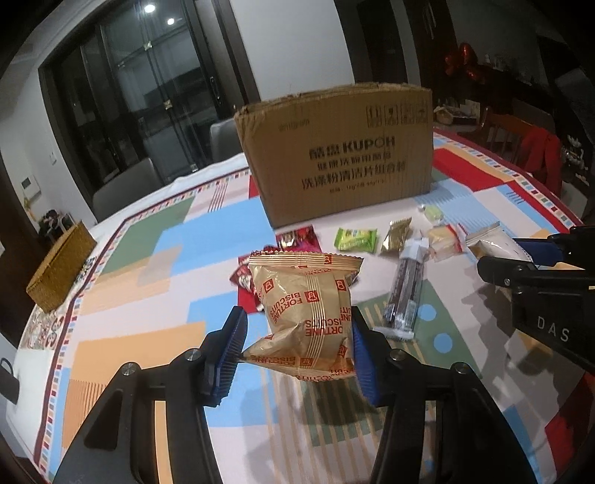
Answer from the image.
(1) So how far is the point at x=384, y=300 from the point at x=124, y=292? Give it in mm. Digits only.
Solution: 356
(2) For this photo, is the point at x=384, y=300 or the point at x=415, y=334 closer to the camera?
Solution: point at x=415, y=334
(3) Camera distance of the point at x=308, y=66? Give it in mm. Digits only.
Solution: 1003
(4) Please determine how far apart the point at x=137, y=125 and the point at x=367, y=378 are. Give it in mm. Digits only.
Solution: 1786
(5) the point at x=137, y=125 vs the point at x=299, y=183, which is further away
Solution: point at x=137, y=125
